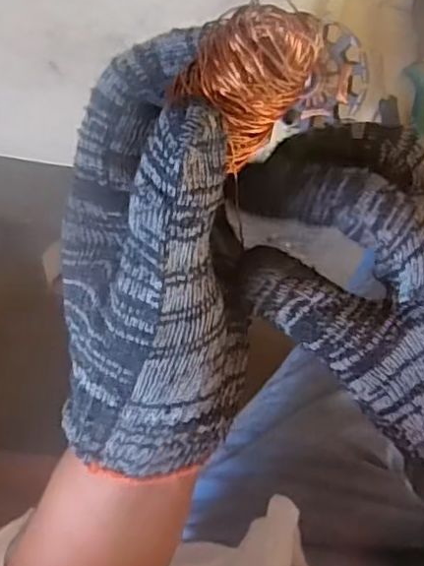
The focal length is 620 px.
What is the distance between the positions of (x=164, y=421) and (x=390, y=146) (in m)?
0.13

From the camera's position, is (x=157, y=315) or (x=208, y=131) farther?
(x=157, y=315)

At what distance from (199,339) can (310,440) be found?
31.6 cm

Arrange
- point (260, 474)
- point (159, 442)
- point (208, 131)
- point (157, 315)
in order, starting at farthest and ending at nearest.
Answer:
point (260, 474), point (159, 442), point (157, 315), point (208, 131)

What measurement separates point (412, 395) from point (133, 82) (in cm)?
14.2

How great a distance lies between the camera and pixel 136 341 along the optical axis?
19.6 cm

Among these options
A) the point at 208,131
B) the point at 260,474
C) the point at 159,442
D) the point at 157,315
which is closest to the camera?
the point at 208,131

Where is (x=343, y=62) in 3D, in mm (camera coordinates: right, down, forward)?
(93, -154, 432)

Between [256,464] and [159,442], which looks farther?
[256,464]

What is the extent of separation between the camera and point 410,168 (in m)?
0.23

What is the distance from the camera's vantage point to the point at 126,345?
198 mm

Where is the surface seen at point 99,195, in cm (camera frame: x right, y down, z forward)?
(-3.5, -2.8, 20.6)

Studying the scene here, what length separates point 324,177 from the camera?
0.709ft

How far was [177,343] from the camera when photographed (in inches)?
7.73

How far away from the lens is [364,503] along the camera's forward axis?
1.496ft

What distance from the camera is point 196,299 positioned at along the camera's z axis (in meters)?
0.19

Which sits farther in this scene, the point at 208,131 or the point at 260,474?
the point at 260,474

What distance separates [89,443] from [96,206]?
0.264ft

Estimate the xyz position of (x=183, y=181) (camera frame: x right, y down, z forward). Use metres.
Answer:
(-0.007, -0.028, 0.173)

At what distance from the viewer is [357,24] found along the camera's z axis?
47.2 cm

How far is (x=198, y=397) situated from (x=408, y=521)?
0.31m

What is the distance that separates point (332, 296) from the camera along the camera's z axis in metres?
0.22

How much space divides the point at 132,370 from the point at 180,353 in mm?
16
